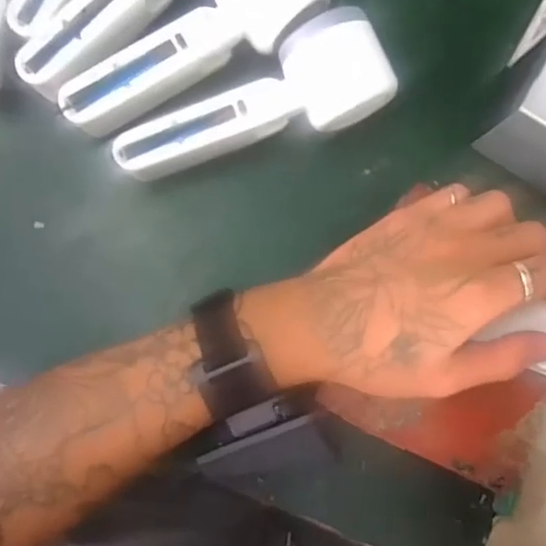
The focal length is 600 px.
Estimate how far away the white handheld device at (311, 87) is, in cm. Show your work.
Edge pixels: (129, 176), (373, 29)
True span ≈ 17.1 cm
Apparent span = √((373 − 129)² + (176 − 29)²) = 285 px
Depth = focal length × true span / apparent span = 600 × 17.1 / 285 = 36.0 cm
